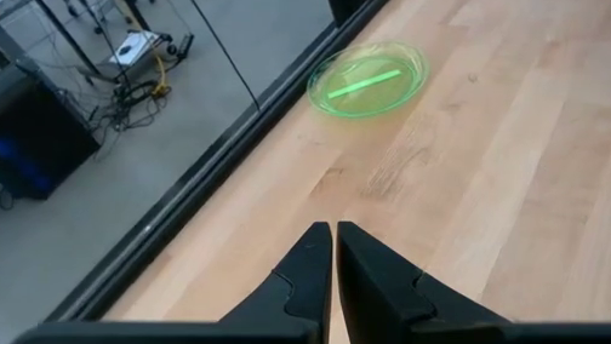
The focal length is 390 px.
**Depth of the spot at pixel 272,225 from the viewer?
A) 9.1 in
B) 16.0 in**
B) 16.0 in

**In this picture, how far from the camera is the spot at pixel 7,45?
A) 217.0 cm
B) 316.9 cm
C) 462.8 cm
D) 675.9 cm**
A) 217.0 cm

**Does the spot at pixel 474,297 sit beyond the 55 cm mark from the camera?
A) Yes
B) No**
B) No

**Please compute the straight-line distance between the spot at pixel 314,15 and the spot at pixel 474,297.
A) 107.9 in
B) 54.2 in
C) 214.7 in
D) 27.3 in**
A) 107.9 in

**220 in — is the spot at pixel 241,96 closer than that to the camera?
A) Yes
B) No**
A) Yes

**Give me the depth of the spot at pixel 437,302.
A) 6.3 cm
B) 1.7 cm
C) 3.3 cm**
A) 6.3 cm

